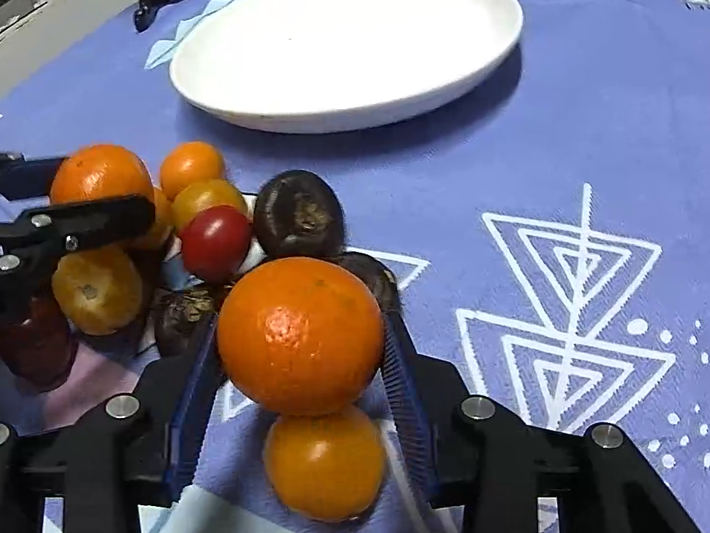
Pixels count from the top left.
Looking at the orange fruit at pixel x=301, y=329, how wide is it? Roughly is fine.
Answer: about 41 mm
Does the dark red fruit at pixel x=217, y=240 fit in 50 mm of space side to side? Yes or no?
Answer: yes
Work out whether the large orange at pixel x=100, y=171 or the orange fruit at pixel x=301, y=329 is the more distant one.
Answer: the large orange
Can you tell how far the dark red fruit at pixel x=217, y=240 is from the camera? Roughly is fine.
Answer: about 169 mm
What depth would a depth sensor at the camera report for the white plate? Roughly is fine.
Answer: about 319 mm
